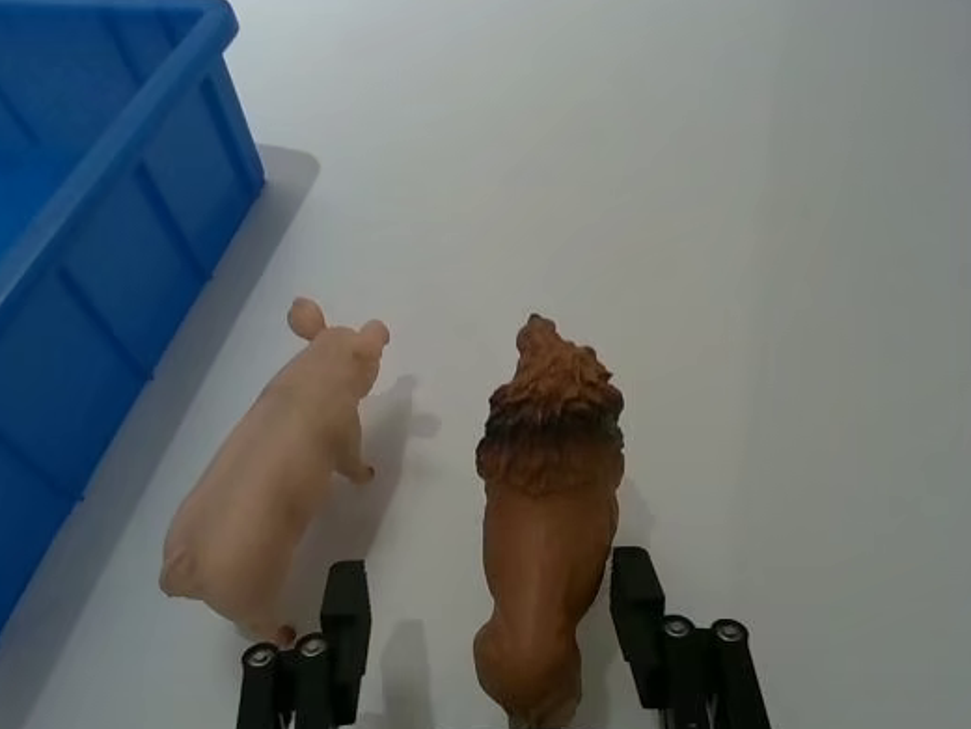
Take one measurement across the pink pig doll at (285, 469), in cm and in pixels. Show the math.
Real size ≈ 8.1 cm
Endpoints: (216, 611), (355, 328)
Apparent size = √((355 − 216)² + (611 − 328)²) = 315 px
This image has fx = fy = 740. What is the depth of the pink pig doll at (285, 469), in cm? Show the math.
Distance = focal length × real size / apparent size = 740 × 8.1 / 315 = 19.0 cm
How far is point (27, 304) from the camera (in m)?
0.19
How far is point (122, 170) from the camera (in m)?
0.21
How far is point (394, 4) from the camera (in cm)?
38.1
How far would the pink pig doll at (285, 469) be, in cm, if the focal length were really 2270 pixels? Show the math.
Distance = focal length × real size / apparent size = 2270 × 8.1 / 315 = 58.4 cm
